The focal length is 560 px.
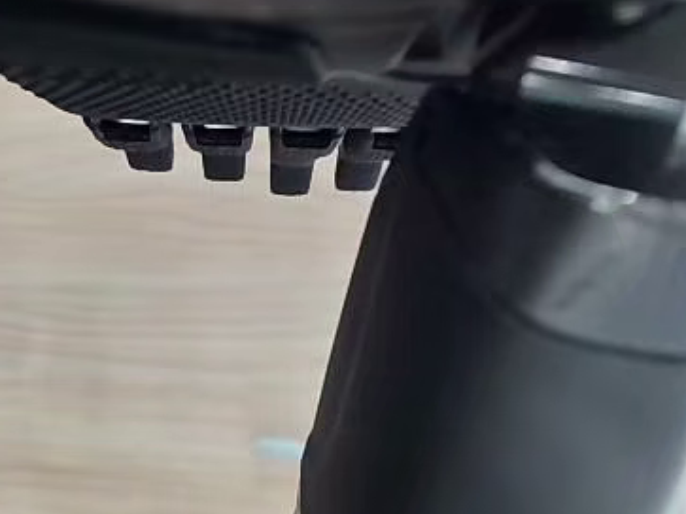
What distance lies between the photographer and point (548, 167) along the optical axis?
0.045 meters

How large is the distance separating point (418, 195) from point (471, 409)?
0.064 feet

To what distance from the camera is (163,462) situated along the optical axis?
46.4cm

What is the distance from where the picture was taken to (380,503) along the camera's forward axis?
5.3 centimetres

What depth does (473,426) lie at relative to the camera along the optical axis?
48mm

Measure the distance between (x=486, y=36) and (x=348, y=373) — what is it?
0.033m

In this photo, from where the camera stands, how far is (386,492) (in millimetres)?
53

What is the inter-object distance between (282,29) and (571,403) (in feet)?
0.125

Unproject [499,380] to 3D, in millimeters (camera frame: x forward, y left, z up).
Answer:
(47, -12, -10)

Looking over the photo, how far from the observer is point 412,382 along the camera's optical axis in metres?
0.051

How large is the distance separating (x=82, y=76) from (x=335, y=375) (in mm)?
41

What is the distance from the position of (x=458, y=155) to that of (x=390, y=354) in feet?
0.062

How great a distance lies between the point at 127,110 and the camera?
0.077 metres

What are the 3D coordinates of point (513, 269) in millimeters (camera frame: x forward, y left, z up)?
(45, -13, -1)

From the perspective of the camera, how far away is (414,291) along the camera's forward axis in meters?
0.050

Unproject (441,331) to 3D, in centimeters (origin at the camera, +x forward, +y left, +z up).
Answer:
(4.9, -0.8, -0.6)

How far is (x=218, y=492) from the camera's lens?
45.8 cm

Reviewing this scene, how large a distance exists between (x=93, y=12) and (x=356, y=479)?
0.049 m
